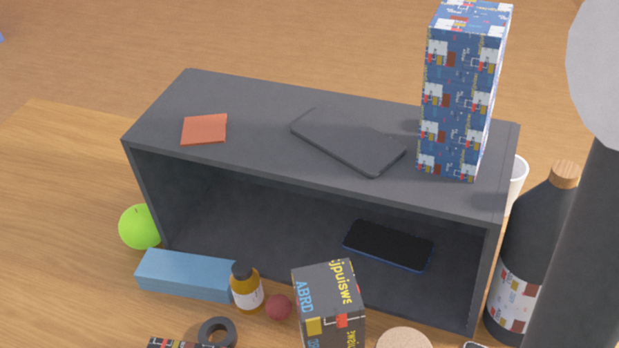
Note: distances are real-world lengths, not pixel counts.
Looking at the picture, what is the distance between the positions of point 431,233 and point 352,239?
0.13 m

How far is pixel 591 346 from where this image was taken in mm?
310

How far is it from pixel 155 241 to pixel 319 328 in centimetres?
43.3

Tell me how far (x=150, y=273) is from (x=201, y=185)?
0.20m

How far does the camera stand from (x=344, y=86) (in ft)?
8.64

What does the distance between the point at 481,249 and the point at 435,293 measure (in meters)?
0.12

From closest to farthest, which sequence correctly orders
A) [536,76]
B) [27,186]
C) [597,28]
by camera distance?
[597,28] → [27,186] → [536,76]

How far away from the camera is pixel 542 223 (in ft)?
2.02

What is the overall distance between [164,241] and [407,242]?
408 millimetres

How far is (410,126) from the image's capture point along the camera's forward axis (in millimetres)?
752

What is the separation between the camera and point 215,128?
77.3cm

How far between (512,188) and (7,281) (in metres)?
0.86

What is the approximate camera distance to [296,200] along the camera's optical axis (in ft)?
3.28

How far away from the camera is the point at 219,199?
101.6 centimetres

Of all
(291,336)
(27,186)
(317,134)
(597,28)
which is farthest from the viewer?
(27,186)

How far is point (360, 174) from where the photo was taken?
689mm

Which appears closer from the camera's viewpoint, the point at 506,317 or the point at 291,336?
the point at 506,317

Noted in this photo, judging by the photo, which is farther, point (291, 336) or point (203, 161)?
point (291, 336)

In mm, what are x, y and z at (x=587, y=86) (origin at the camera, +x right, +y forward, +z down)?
(113, 224, -36)

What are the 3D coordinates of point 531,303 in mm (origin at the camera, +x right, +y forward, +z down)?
(283, 701, 165)

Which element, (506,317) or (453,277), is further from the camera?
(453,277)

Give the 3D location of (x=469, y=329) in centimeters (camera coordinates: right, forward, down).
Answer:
(22.7, 78.0, 22.0)

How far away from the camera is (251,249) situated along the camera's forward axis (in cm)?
92.7
